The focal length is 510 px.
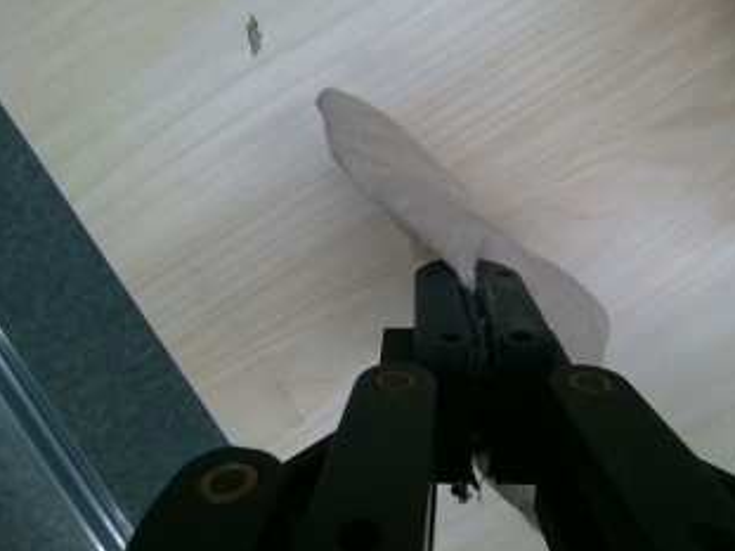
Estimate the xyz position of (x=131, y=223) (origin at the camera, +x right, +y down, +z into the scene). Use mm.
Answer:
(-105, -23, 241)

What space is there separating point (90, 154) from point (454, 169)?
161mm

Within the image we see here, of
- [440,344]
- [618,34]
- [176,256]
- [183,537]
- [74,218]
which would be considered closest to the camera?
[183,537]

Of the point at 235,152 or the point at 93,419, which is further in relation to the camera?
the point at 93,419

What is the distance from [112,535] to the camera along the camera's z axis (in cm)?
102.0

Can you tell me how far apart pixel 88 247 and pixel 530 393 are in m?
1.007

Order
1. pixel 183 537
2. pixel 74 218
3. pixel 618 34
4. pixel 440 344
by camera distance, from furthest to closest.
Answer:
1. pixel 74 218
2. pixel 618 34
3. pixel 440 344
4. pixel 183 537

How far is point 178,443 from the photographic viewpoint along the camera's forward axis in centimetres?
97.7

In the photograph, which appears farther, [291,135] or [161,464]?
[161,464]

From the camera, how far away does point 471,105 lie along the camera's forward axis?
0.214m

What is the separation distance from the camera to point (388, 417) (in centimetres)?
6.7

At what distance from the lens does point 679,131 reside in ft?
0.664

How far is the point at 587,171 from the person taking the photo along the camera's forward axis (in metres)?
0.210

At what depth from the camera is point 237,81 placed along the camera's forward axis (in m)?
0.227

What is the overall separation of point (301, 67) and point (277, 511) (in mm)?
202

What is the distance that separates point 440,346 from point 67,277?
1031mm

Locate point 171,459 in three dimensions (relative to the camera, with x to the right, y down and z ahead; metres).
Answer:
(-0.360, 0.342, 0.987)

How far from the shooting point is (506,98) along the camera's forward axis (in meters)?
0.211

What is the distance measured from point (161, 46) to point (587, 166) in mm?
190

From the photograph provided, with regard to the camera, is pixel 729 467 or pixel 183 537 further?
pixel 729 467

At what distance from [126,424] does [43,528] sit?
0.897 feet

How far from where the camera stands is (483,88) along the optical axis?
21.2 cm

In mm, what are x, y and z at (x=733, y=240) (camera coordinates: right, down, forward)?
(157, -15, 204)
